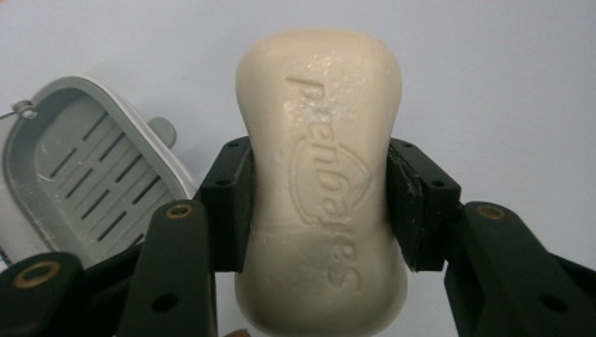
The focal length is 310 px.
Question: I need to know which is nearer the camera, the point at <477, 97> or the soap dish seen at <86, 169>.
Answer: the soap dish seen at <86, 169>

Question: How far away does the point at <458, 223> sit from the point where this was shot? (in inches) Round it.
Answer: about 3 inches

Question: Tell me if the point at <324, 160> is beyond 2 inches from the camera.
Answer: yep

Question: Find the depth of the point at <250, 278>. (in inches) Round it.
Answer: about 4 inches

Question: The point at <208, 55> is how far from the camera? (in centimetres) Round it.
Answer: about 22 centimetres

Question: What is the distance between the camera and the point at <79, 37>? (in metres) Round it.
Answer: about 0.22 metres

